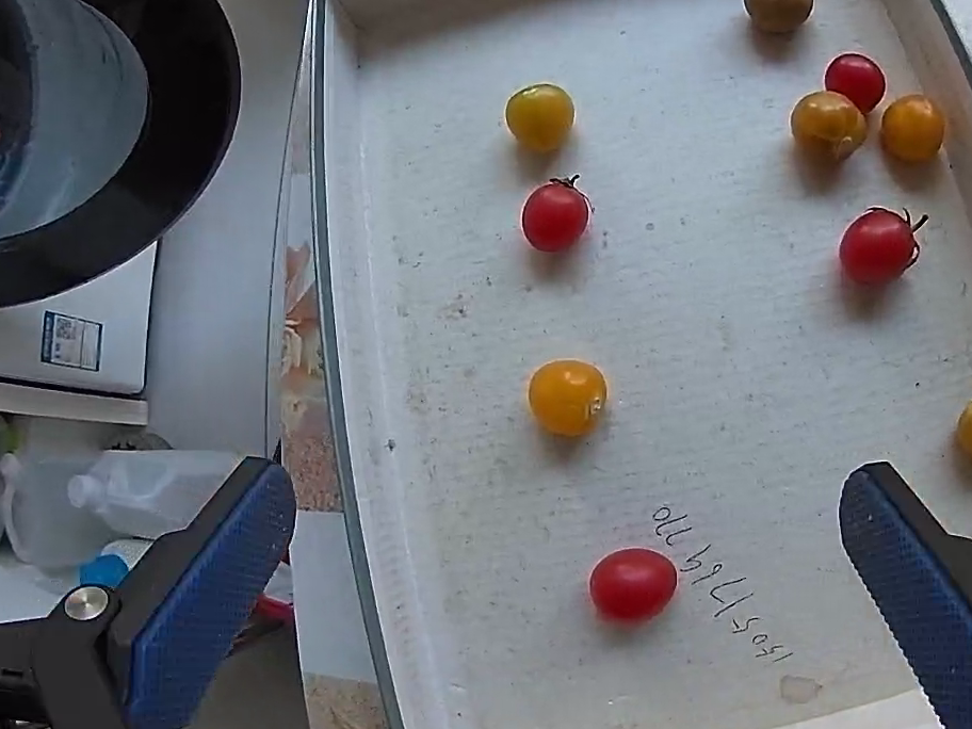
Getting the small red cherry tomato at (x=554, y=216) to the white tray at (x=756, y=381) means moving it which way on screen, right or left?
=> Right
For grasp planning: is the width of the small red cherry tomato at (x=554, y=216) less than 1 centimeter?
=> No
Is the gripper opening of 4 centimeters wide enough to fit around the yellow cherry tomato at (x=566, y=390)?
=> Yes
